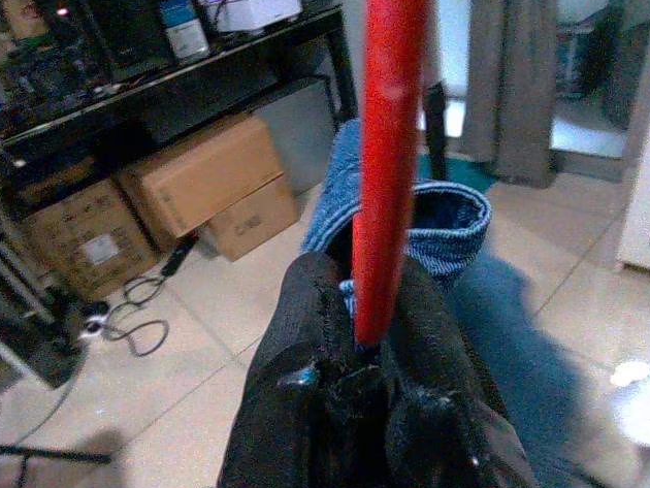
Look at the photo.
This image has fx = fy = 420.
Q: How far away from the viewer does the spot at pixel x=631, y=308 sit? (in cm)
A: 90.5 cm
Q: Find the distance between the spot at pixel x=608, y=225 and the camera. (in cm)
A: 109.5 cm
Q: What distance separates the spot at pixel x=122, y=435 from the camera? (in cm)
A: 96.6 cm
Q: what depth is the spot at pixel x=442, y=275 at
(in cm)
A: 9.5 cm
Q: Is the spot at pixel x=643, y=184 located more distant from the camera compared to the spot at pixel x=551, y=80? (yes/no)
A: no
